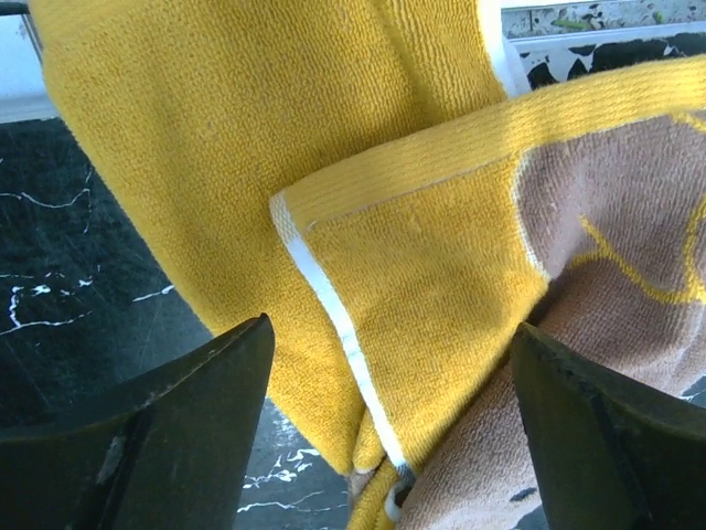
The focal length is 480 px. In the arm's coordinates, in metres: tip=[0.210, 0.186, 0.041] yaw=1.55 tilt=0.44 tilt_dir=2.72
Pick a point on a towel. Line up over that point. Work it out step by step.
Towel: at (363, 198)
Spot straight below the gripper: (386, 319)
Offset right in the image ≈ -0.006 m
Offset up in the image ≈ 0.042 m
Image right, in the arm's axes = (cos(yaw), sin(yaw)) = (cos(1.55), sin(1.55)) = (0.021, 1.000)
Image up, in the arm's axes = (-sin(yaw), cos(yaw)) = (-1.000, 0.021)
Move = offset right * image right + offset up * image up = -0.006 * (0.021, 1.000) + 0.042 * (-1.000, 0.021) = (-0.042, -0.005) m
Target = tip + move = (0.210, 0.186) + (-0.042, -0.005) = (0.168, 0.181) m
Length of the move = sqrt((-0.042)^2 + (-0.005)^2) = 0.042 m
Lined up before the move (within 0.02 m)? 0.042 >= 0.02, so no
